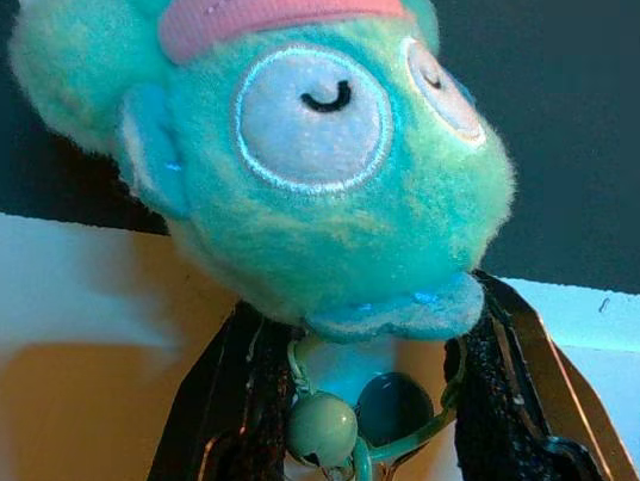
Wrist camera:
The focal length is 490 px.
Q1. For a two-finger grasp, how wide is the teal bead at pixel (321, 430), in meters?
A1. I'd estimate 0.013 meters.

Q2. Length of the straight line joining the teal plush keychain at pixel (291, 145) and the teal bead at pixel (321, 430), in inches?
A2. Around 2.1 inches, point to point.

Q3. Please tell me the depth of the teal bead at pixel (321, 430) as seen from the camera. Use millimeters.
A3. Estimated at 88 millimeters.

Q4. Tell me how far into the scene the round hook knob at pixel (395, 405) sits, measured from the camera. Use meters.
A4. The camera is 0.105 meters from the round hook knob at pixel (395, 405).

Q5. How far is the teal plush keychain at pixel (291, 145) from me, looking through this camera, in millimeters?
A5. I'd estimate 68 millimeters.

